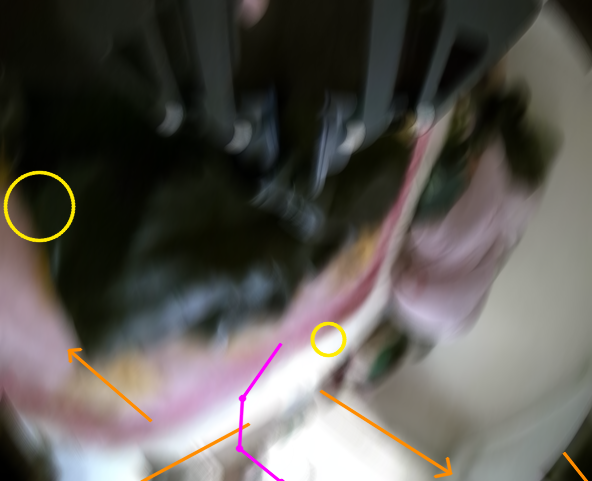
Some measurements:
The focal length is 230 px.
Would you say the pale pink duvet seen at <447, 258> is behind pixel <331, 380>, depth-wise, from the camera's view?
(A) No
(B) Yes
(A)
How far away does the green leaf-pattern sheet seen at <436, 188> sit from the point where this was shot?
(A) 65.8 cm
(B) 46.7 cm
(A)
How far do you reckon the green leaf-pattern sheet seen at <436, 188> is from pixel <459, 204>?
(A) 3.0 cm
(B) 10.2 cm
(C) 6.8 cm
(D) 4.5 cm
(B)
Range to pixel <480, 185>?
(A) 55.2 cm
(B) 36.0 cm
(A)
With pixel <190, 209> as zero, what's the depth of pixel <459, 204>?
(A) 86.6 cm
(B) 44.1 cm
(B)
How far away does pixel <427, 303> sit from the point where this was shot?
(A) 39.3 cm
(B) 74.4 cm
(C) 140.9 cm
(B)
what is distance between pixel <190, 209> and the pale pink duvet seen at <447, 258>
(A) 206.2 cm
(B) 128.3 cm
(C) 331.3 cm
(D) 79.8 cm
(D)
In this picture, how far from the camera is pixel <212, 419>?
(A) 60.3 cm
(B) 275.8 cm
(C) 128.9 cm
(A)
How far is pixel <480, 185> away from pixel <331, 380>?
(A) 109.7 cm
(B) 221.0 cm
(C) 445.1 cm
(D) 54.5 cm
(B)
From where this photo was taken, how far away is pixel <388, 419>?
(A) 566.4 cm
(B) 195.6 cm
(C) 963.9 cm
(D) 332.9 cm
(B)
